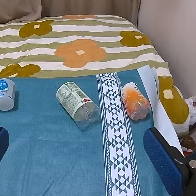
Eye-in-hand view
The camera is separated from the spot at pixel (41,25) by 1075 mm.
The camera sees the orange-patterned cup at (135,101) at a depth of 385 mm.
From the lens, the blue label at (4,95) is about 366 mm away.
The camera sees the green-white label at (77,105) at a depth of 362 mm.
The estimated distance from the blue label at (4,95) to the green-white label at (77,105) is 193 mm.
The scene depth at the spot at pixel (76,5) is 1323 mm.
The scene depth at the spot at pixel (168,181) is 81 mm.
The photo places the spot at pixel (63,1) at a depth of 1269 mm.
